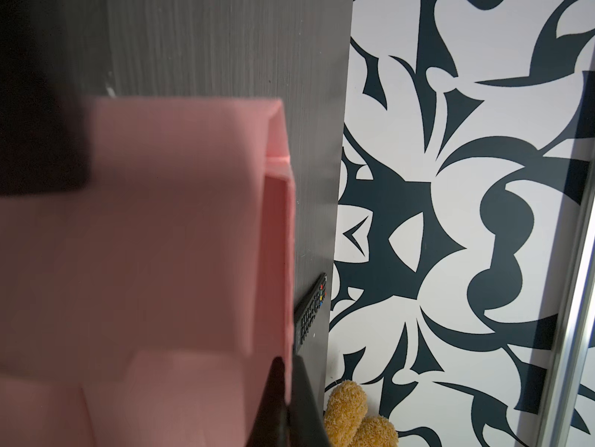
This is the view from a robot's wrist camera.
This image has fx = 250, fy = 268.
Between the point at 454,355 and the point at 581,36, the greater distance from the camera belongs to the point at 454,355.
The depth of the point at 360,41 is 52.3 cm.
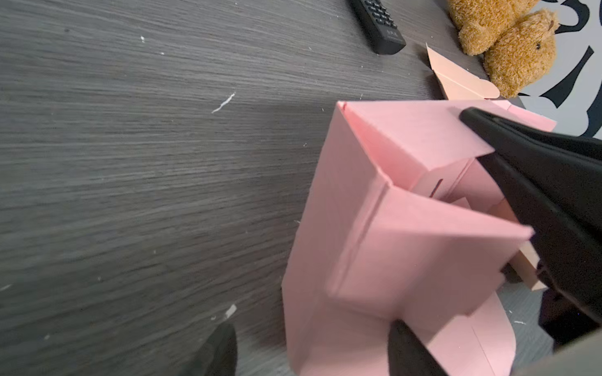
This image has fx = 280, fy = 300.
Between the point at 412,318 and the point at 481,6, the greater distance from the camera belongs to the point at 481,6.
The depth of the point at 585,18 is 53.1 cm.
